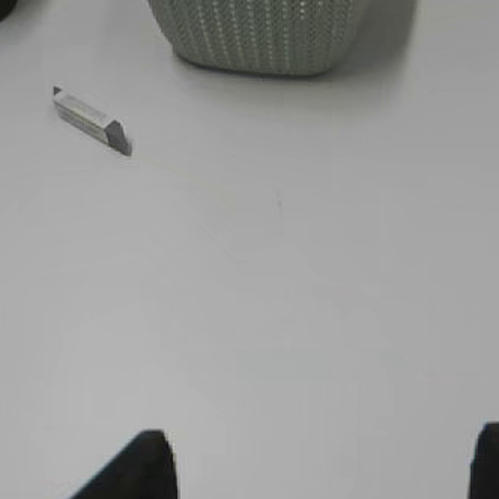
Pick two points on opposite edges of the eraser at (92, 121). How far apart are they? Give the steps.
True size ≈ 5.6 cm
Endpoints: (52, 97), (132, 146)
Size in the image = √((132 − 52)² + (146 − 97)²) = 94 px
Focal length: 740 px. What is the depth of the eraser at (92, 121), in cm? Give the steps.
Depth = focal length × true size / size in the image = 740 × 5.6 / 94 = 44.1 cm
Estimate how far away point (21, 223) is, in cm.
41.5
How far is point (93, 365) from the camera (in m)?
0.369
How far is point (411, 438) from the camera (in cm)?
35.1
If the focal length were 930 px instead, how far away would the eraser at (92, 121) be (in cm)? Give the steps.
Depth = focal length × true size / size in the image = 930 × 5.6 / 94 = 55.4 cm
